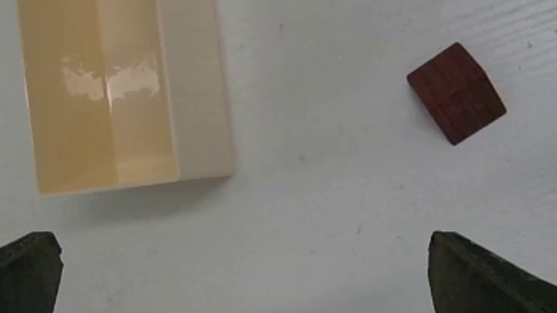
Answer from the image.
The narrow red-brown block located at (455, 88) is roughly 29 millimetres across.
